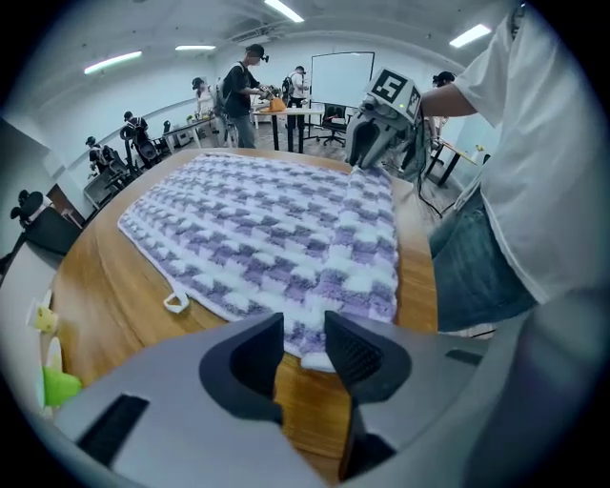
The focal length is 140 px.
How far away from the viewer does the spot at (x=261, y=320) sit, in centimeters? From where the picture was taken, the spot at (x=261, y=320) is about 9.0cm away.
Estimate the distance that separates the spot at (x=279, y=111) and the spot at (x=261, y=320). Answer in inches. From the spot at (x=279, y=111) to the spot at (x=261, y=320) it is 84.7in.
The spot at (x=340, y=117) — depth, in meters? In this image, the depth of the spot at (x=340, y=117) is roughly 2.087m.
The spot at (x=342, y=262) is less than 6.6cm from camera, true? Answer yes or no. No.
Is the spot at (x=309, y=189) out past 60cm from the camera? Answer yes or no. No.
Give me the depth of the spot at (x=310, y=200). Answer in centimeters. The camera is separated from the spot at (x=310, y=200) by 23.7cm.
